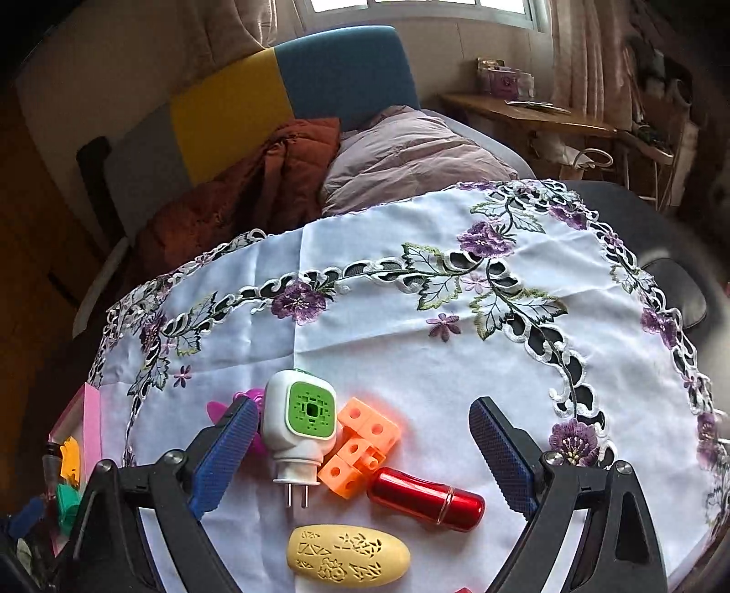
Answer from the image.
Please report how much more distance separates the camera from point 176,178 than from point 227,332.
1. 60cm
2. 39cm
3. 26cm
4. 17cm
2

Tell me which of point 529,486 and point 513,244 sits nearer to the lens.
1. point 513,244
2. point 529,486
2

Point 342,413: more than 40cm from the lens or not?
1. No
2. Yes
1

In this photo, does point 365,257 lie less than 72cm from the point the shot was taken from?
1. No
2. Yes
2

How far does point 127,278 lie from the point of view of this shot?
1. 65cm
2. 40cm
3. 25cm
1

